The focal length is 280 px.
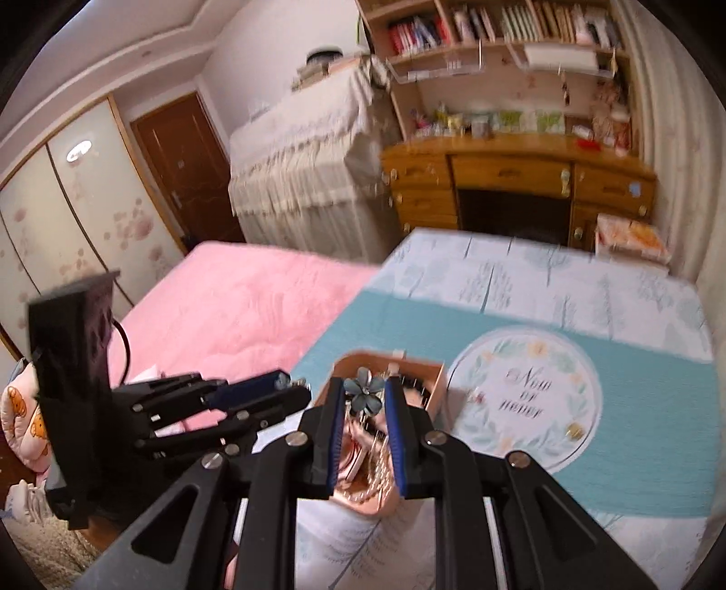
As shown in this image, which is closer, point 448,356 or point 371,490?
point 371,490

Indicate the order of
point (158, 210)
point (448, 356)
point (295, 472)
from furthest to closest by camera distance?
point (158, 210) → point (448, 356) → point (295, 472)

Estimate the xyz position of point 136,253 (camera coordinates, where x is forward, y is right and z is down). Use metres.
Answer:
(1.826, -2.041, -0.528)

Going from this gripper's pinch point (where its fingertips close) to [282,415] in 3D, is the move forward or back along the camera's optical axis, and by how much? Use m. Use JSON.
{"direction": "forward", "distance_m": 0.020}

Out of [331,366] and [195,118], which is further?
[195,118]

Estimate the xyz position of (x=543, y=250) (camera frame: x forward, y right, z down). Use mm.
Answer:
(441, 341, -118)

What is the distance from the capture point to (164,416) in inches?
5.24

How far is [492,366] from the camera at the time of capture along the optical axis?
1.049 feet

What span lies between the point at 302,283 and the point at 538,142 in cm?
107.8

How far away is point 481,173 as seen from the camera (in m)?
0.919

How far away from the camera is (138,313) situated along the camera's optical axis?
4.268 ft

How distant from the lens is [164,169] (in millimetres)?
2168

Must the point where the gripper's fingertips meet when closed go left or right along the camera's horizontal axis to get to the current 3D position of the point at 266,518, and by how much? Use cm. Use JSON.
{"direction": "left", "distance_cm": 2.3}

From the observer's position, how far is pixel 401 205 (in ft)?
4.181

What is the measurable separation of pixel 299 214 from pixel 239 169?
0.866 meters

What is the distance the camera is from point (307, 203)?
59.21 inches

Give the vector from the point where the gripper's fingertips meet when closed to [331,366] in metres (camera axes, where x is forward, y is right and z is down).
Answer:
(0.276, -0.050, 0.043)

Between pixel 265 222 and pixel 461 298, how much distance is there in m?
1.874

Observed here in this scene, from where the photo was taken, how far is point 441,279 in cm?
47.0

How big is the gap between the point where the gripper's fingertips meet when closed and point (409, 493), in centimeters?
6.7

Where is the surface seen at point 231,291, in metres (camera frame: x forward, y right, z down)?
(0.982, -0.511, -0.082)

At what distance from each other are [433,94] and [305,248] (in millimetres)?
1262

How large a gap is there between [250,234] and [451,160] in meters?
1.846

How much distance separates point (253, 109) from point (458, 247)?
204.6 centimetres

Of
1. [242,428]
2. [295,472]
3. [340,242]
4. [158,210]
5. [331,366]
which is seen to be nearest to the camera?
[295,472]

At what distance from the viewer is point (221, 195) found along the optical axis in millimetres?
2773

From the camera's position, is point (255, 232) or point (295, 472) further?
point (255, 232)
